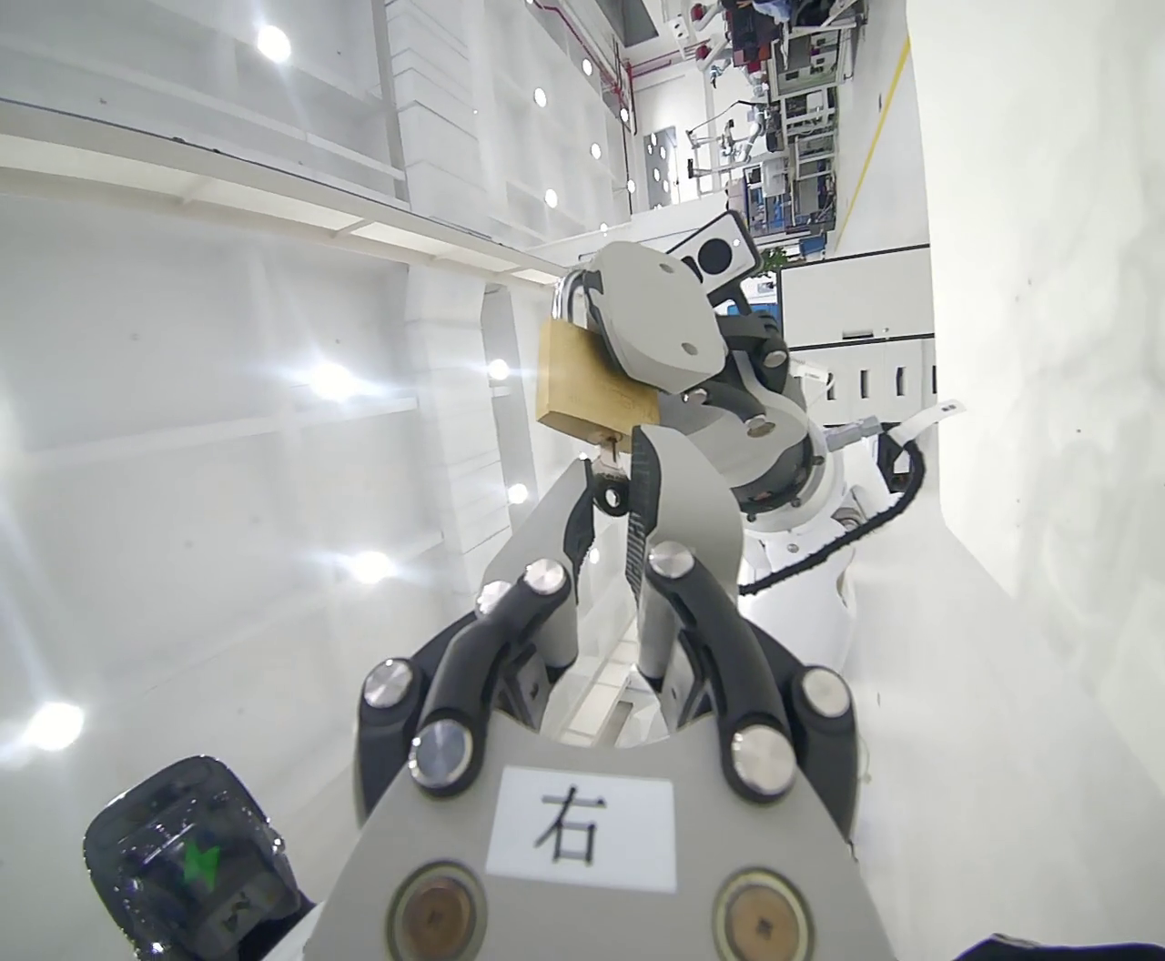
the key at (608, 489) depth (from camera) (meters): 0.15
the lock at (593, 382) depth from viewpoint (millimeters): 156
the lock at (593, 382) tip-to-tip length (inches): 2
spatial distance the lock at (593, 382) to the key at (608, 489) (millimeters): 38
